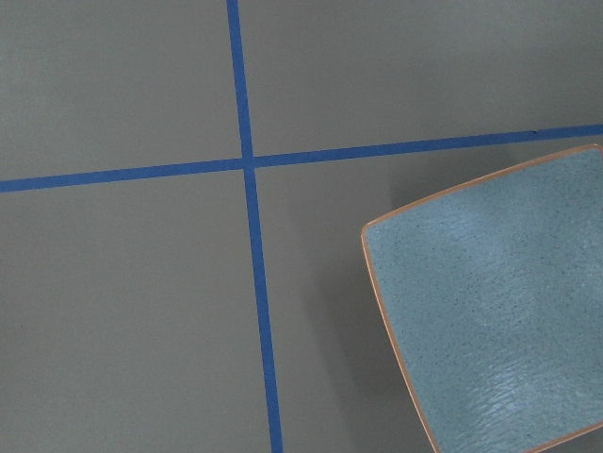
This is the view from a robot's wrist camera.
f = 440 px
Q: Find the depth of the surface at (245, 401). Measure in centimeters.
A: The surface at (245, 401) sits about 38.7 cm away.
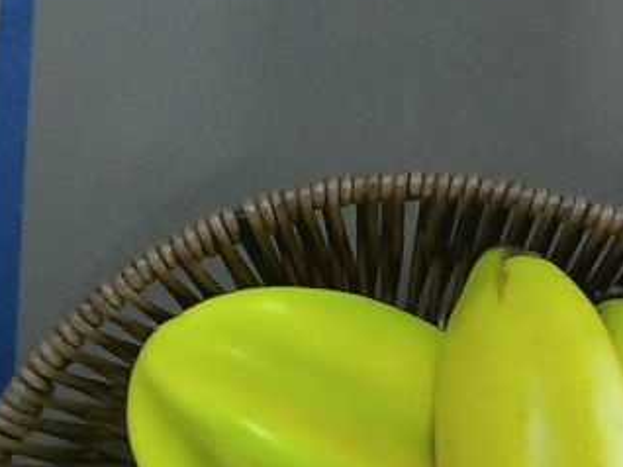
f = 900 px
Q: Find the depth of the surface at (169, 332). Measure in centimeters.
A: The surface at (169, 332) sits about 19.0 cm away.
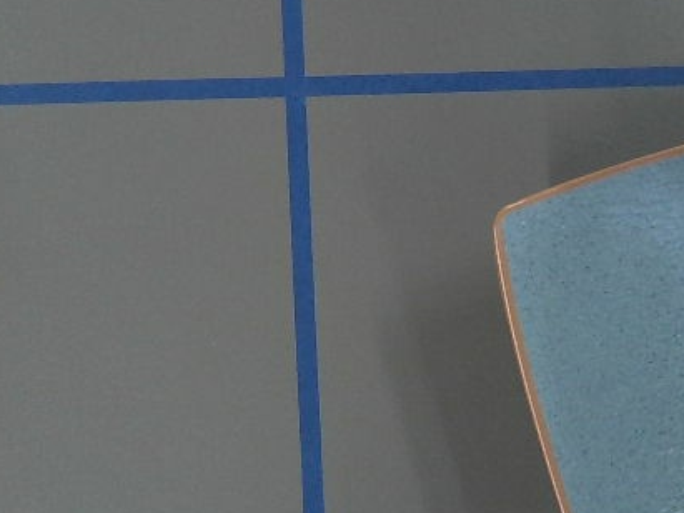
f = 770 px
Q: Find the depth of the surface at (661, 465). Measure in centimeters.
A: The surface at (661, 465) sits about 33.4 cm away.
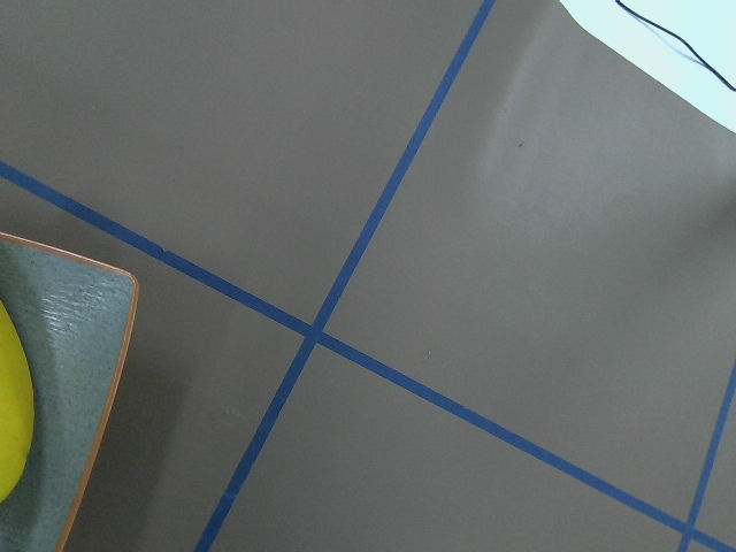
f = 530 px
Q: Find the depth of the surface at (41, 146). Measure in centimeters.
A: The surface at (41, 146) sits about 40.5 cm away.
